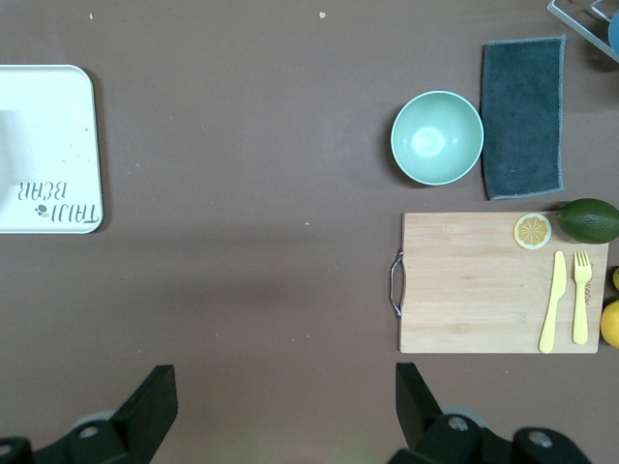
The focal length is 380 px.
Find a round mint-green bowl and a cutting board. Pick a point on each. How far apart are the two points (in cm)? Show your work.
Round mint-green bowl: at (437, 132), depth: about 57.4 cm
Cutting board: at (476, 295), depth: about 61.2 cm
Offset across the image: about 26.8 cm
Depth offset = 61.2 - 57.4 = 3.8 cm
Distance = sqrt(offset across the image^2 + depth offset^2) = sqrt(26.8^2 + 3.8^2) = 27.1 cm
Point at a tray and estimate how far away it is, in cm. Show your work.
Position in the image: (50, 178)
Edges: (51, 65), (51, 232)
Size in the image = 232 - 65 = 167 px
Real size: about 26.7 cm
Distance = focal length * real size / size in the image = 380 * 26.7 / 167 = 60.8 cm
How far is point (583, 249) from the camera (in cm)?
59.6
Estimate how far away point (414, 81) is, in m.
0.576
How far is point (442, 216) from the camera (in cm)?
59.6
